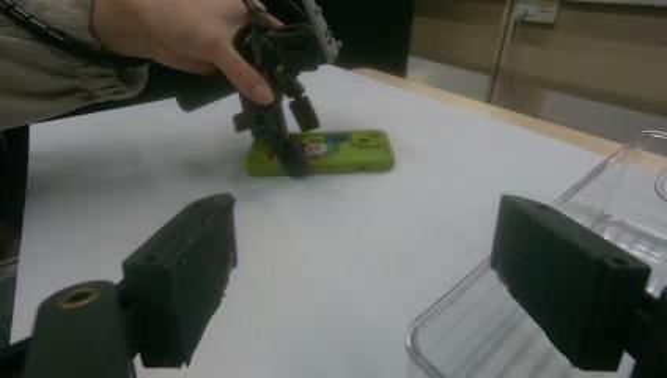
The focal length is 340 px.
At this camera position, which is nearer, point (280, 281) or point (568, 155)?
point (280, 281)

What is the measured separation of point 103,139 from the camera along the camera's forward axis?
1.387ft

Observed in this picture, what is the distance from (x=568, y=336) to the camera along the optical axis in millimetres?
73

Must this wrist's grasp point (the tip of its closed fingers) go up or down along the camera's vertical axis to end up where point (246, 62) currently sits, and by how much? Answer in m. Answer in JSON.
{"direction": "up", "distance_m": 0.117}

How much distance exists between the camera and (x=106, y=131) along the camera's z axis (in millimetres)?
440

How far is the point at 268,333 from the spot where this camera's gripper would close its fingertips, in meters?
0.124

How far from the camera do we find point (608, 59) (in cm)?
133.0

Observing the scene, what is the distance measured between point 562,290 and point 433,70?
2151 mm

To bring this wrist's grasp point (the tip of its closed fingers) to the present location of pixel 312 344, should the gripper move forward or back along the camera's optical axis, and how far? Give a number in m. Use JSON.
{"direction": "forward", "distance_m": 0.079}

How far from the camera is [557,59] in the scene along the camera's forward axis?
1461mm

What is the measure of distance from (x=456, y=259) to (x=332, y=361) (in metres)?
0.115

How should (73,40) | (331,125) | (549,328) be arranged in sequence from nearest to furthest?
(549,328)
(73,40)
(331,125)

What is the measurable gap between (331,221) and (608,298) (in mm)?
223

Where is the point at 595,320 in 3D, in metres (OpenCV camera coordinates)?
(0.052, 0.026, 0.068)

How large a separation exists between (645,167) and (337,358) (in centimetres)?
26.4

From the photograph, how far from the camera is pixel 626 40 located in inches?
49.89

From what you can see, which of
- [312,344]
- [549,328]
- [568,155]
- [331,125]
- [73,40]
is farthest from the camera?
[331,125]

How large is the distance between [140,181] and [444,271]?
295 millimetres

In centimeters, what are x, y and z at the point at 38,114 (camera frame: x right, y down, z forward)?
(-24.5, -6.2, 28.2)

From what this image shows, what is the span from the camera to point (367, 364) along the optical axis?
0.181 metres

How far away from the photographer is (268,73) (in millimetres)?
295

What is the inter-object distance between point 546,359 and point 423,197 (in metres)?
0.155

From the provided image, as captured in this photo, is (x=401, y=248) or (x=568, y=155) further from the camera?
(x=568, y=155)

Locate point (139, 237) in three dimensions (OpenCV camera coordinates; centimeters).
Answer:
(-15.4, 3.8, 26.9)

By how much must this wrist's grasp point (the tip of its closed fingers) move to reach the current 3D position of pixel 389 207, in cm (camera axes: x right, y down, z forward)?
(4.0, 0.9, 18.4)

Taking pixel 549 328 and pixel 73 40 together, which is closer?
pixel 549 328

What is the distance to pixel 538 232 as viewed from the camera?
8.2cm
